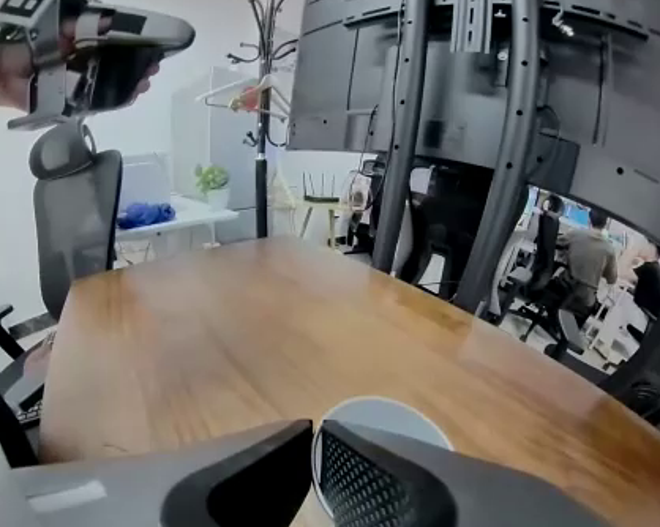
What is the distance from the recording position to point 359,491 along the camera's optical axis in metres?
0.062

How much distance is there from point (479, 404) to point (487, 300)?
2.770ft

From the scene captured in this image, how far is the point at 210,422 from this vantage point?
164 mm

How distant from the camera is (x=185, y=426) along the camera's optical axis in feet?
0.506

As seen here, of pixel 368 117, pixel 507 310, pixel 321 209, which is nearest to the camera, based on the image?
pixel 368 117

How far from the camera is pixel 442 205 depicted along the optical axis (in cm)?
99.6

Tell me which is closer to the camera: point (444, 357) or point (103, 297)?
point (444, 357)

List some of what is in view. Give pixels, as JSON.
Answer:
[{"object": "tall black screen stand", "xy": [512, 87]}]

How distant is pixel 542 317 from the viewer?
170.0 centimetres

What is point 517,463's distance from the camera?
0.138 metres

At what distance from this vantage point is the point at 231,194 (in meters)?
1.377

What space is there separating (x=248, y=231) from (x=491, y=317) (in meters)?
1.472

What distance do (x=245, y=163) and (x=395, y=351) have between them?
1.431m

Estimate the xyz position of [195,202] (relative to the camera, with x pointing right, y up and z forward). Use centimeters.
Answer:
(-66.9, 32.6, 110.9)

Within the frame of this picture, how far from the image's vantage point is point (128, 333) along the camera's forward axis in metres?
0.252

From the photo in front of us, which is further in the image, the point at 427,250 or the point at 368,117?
the point at 427,250

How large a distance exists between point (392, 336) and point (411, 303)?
0.117 m

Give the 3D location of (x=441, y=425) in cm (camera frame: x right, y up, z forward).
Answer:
(11.0, -15.1, 18.3)
